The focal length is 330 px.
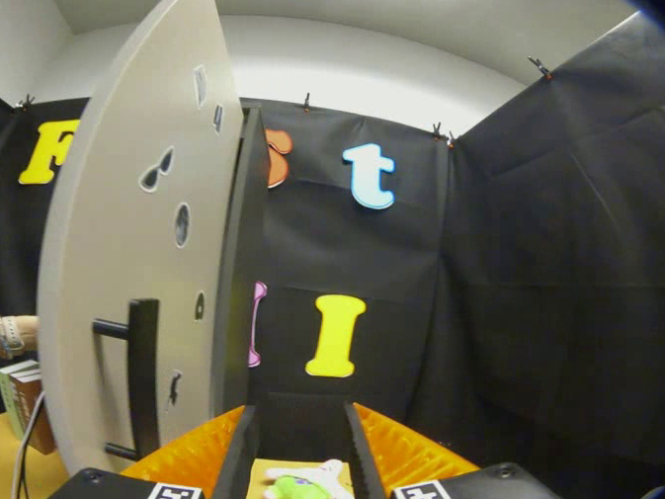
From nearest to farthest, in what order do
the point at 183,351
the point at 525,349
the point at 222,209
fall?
the point at 183,351, the point at 222,209, the point at 525,349

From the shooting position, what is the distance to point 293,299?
0.915 m

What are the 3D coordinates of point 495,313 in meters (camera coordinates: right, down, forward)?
(0.437, 0.184, 0.748)

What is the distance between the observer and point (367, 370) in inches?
36.80

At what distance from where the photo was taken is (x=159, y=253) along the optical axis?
0.213m

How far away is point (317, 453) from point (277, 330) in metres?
0.516

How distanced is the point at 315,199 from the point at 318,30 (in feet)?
3.232

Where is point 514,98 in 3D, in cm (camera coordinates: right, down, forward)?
(55.8, -51.5, 73.7)

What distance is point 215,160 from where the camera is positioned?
1.125ft

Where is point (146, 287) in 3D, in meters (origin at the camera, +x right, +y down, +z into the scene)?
(-0.129, 0.029, 0.192)

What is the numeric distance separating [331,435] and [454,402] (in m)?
0.415

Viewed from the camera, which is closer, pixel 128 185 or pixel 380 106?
pixel 128 185

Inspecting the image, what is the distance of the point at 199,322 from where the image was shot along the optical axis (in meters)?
0.331

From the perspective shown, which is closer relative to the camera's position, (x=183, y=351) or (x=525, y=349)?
(x=183, y=351)

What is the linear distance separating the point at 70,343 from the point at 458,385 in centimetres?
94.2

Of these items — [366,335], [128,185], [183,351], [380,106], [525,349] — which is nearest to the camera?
[128,185]

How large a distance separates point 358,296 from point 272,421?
20.83 inches

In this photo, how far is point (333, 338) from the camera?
92.7 cm

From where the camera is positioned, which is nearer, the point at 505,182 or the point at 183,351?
the point at 183,351

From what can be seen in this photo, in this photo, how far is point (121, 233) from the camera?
15.1 cm

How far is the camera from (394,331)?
0.967m

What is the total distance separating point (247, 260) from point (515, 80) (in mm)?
1885

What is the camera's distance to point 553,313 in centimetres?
56.1
